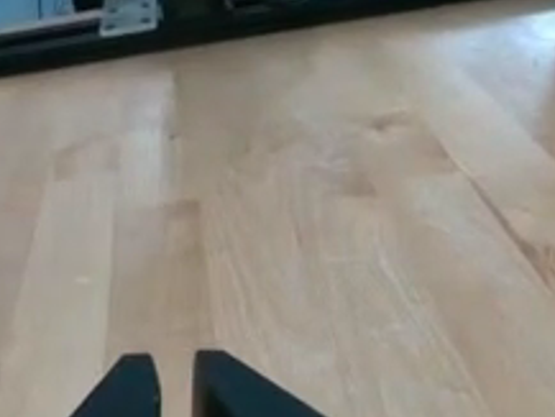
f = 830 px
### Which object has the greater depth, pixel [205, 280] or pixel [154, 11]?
pixel [154, 11]

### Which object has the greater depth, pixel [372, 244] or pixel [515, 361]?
pixel [372, 244]

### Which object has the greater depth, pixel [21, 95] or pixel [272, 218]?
pixel [21, 95]

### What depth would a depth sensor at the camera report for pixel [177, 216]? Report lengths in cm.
45.9 cm

